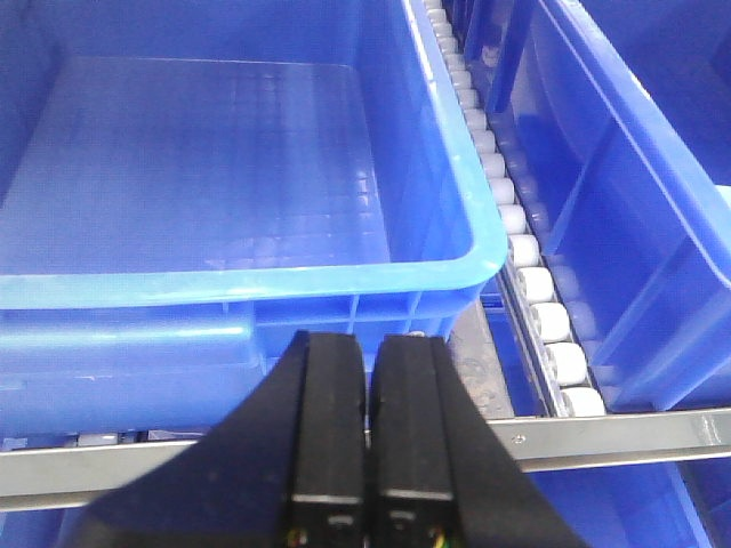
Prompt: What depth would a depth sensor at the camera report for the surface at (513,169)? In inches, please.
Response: about 20.8 in

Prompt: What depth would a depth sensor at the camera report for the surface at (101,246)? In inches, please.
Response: about 16.8 in

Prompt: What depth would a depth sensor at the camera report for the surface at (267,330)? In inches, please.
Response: about 9.8 in

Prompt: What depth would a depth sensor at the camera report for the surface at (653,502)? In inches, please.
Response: about 29.2 in

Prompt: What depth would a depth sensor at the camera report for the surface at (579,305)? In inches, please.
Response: about 16.4 in

